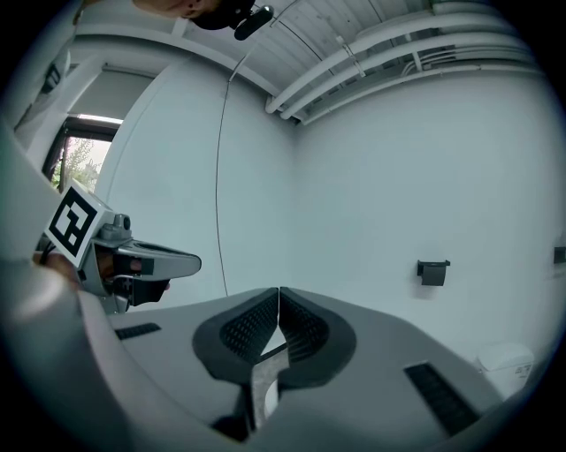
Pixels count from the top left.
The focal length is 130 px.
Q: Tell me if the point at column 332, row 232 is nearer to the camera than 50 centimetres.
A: No
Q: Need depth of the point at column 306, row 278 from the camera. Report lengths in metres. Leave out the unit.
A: 1.162
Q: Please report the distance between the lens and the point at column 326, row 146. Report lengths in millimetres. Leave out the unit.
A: 1179
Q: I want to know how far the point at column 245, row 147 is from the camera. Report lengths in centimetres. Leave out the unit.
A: 102.7
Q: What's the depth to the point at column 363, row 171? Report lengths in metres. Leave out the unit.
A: 0.899
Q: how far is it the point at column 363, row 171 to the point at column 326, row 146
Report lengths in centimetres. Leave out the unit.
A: 50.0
